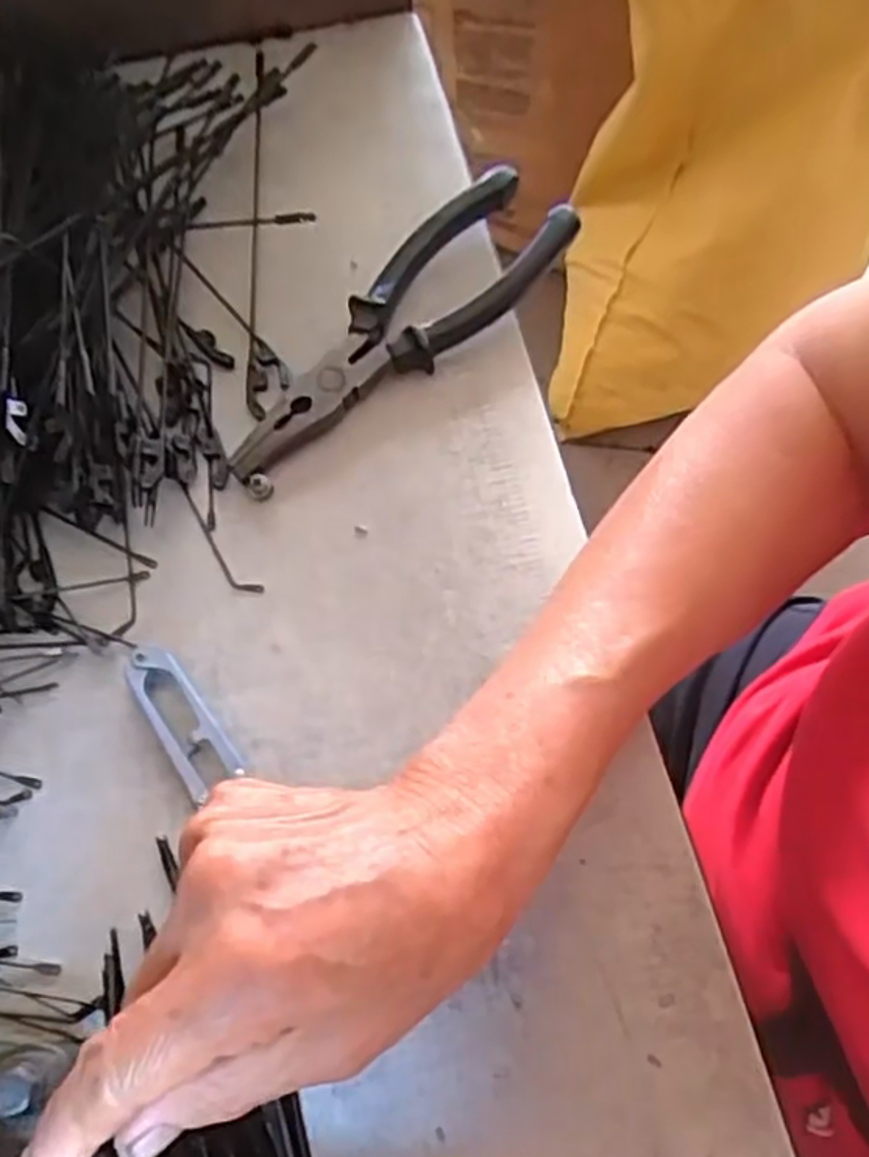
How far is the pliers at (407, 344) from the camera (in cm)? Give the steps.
Opposite edges: (517, 186), (230, 476)
Physical size across the line of sight ≈ 17.1 cm
Size in pixels = √((517 − 230)² + (476 − 186)²) = 408 px
Focal length ≈ 930 px
Depth = focal length × physical size / size in pixels = 930 × 17.1 / 408 = 39.0 cm
